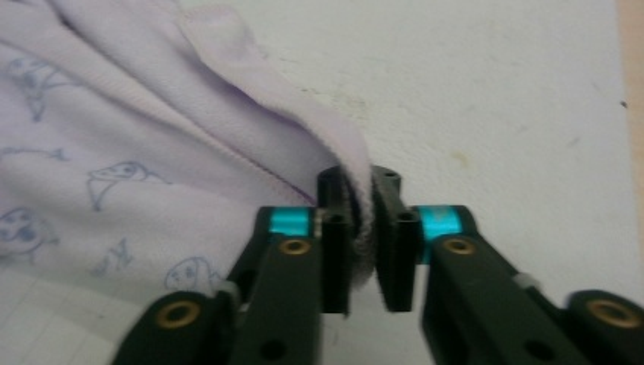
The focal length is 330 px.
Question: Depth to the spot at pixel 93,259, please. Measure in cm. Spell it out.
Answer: twelve centimetres

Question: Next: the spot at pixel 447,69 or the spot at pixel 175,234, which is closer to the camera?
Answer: the spot at pixel 175,234

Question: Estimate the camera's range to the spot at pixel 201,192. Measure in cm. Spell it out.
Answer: fourteen centimetres

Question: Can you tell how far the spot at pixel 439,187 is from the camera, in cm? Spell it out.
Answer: fifteen centimetres

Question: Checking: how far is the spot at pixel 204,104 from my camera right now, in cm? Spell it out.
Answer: fourteen centimetres

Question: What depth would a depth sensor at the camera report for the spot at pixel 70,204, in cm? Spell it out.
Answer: thirteen centimetres

